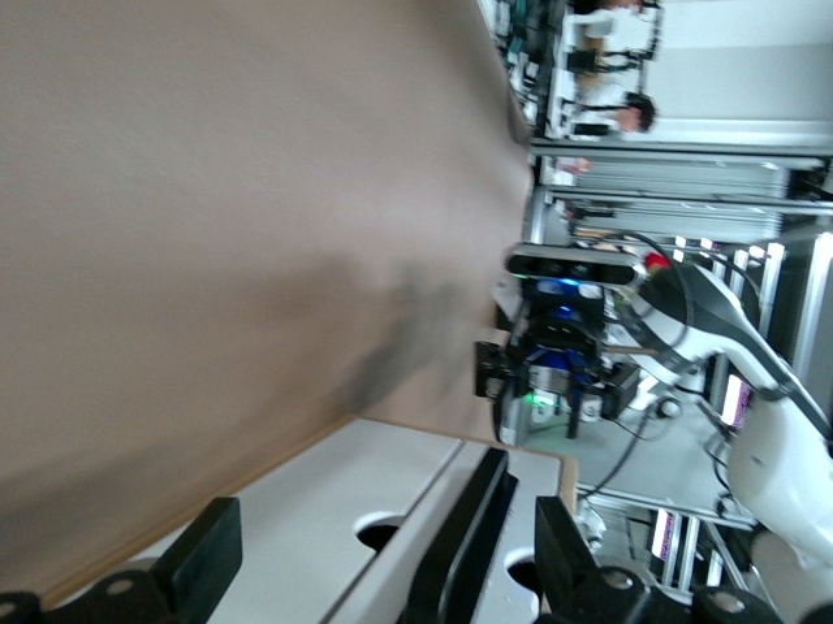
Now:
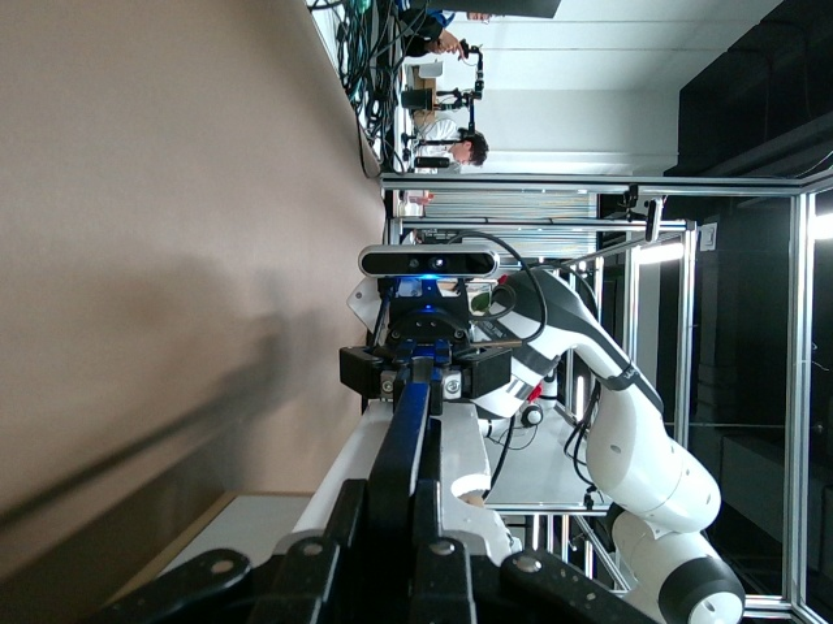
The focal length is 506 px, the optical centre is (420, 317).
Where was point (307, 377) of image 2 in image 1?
[433, 329]
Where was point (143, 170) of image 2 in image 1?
[304, 126]
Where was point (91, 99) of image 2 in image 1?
[268, 64]
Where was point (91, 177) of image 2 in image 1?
[263, 129]
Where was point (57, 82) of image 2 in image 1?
[245, 51]
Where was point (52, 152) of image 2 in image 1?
[237, 108]
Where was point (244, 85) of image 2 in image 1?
[397, 49]
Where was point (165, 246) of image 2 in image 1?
[317, 192]
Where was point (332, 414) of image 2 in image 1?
[454, 368]
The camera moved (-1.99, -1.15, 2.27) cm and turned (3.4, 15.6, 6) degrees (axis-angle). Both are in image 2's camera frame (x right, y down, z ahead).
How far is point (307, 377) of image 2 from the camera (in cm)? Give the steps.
Same point in image 1: (433, 329)
Lens distortion: small
Without the rotation = (433, 329) rotated by (-3.4, -15.6, -6) degrees = (296, 366)
Disparity in x = 296 − 307 = -11 px
Pixels from centre = 296 − 420 = -124 px
Depth = (focal length × move right − pixels from centre × move ahead) / disparity = (506 × (-1.99) − (-124) × 2.27) / (-11) = (-1006.94 − (-281.48)) / (-11) = -725.46 / (-11) = 66.0 cm
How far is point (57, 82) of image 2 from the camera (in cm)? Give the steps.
Same point in image 1: (245, 51)
Lens distortion: small
Without the rotation = (245, 51) rotated by (-3.4, -15.6, -6) degrees = (48, 81)
Disparity in x = 48 − 57 = -9 px, too small to triangulate
Depth ≈ 22.0 cm
